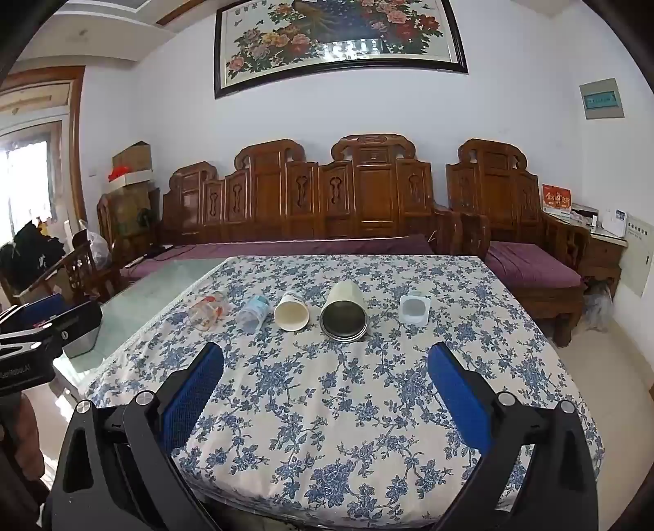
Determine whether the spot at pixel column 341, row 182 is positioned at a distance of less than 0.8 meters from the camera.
No.
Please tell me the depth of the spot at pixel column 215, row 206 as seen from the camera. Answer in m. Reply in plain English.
That's 1.72 meters.
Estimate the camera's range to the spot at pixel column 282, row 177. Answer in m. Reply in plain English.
Close to 1.57 meters.
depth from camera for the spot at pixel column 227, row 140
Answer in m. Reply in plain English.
It's roughly 1.59 meters from the lens.
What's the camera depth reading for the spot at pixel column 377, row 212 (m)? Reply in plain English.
I'd estimate 1.48 meters.
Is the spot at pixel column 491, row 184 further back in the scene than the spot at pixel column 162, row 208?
No.
